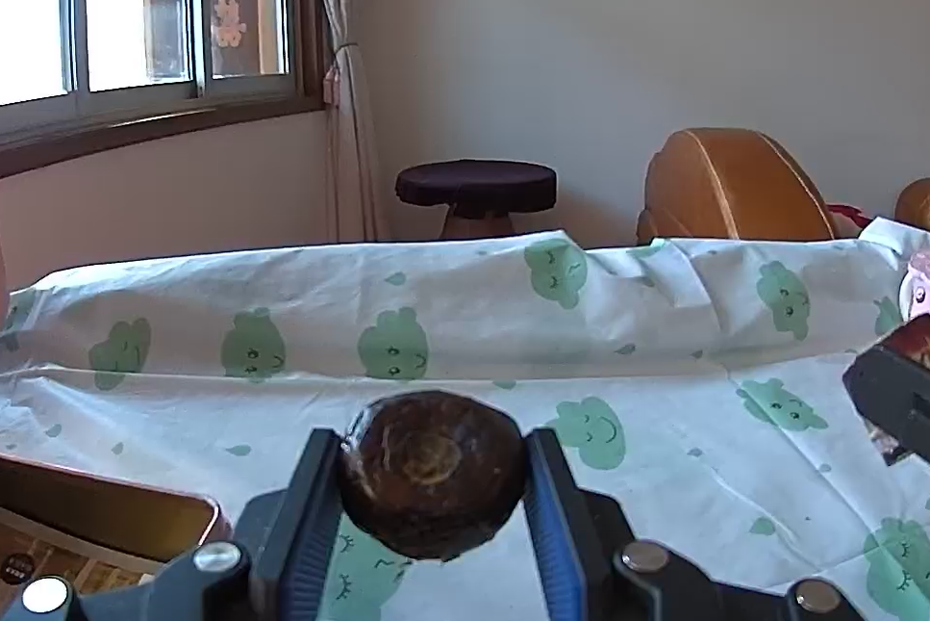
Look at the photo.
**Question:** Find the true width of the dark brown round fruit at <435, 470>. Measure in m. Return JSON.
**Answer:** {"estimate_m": 0.034}

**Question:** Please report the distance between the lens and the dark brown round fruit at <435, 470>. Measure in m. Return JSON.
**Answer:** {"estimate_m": 0.105}

